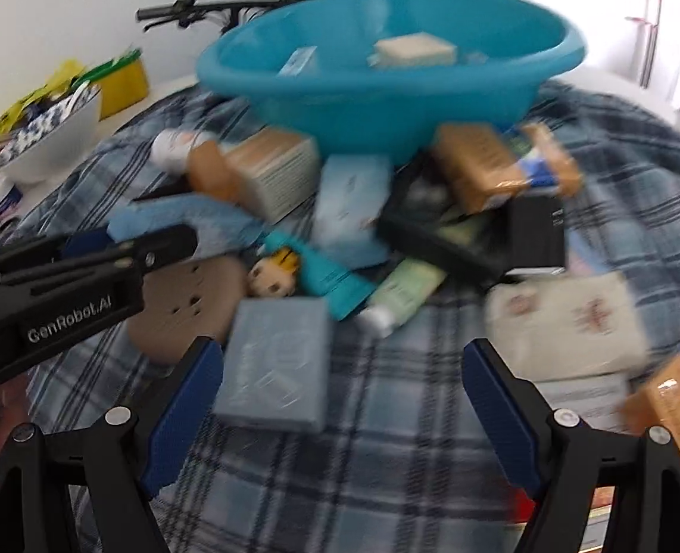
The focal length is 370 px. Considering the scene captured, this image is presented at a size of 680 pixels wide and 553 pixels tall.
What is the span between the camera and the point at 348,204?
0.206 m

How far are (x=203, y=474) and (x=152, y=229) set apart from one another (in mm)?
123

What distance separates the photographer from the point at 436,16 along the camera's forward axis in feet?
1.140

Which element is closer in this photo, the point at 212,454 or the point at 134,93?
the point at 212,454

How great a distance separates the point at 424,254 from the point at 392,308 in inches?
1.25

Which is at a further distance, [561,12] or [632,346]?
[561,12]

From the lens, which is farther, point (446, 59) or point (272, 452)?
point (446, 59)

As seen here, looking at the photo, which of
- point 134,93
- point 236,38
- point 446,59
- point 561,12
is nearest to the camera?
point 446,59

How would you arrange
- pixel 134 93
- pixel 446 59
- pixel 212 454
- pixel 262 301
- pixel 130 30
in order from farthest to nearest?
pixel 130 30, pixel 134 93, pixel 446 59, pixel 262 301, pixel 212 454

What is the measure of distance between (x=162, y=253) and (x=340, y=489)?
131 mm

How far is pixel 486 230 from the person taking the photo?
0.605 feet

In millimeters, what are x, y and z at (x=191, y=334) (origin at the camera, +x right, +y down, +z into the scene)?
(-78, 32, 181)

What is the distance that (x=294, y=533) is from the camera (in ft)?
0.418

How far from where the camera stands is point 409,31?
14.64 inches

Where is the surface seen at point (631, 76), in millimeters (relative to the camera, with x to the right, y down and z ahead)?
(1335, -862, 1072)

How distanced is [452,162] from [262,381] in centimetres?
14.6

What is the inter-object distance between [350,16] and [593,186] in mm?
348

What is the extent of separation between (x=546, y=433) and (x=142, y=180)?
13.92 inches

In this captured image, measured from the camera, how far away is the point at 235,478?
0.146 meters

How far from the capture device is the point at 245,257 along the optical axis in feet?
0.734

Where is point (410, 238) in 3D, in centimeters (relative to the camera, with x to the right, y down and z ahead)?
(3.4, -1.8, 17.5)

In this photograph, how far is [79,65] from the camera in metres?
0.513

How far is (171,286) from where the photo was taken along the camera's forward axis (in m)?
0.207
